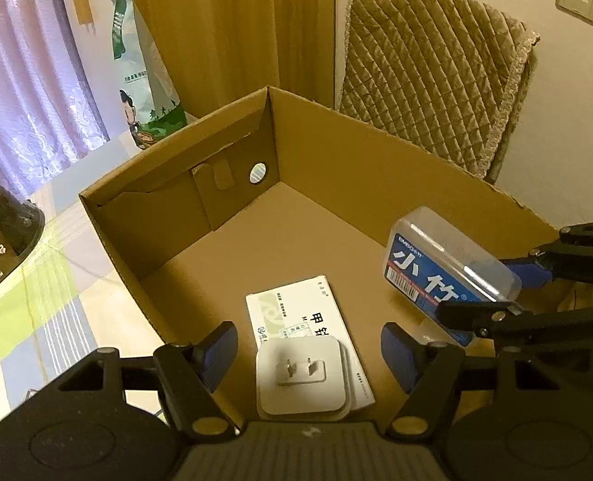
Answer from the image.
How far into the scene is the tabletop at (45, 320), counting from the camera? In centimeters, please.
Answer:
30.4 cm
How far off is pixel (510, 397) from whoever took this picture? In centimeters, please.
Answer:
6.0 cm
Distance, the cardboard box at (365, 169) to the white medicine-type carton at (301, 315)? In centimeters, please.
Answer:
13.7 cm
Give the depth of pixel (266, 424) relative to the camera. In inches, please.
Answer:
2.4 in
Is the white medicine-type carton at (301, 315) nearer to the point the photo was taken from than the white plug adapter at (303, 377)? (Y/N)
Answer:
N
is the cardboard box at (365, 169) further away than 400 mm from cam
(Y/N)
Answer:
N
